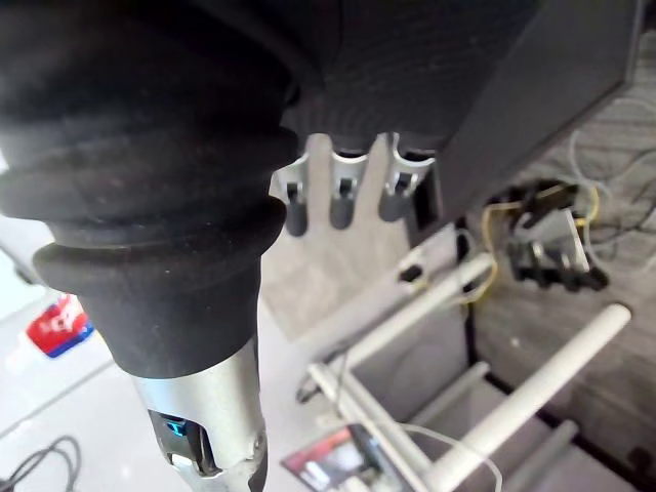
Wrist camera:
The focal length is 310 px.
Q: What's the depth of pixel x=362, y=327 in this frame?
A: The depth is 103.7cm.
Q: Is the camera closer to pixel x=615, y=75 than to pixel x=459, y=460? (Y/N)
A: Y
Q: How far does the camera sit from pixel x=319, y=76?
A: Roughly 6.3cm from the viewpoint.
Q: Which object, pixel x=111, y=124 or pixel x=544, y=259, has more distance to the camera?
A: The more distant is pixel x=544, y=259.
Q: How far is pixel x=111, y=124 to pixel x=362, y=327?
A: 103.9cm
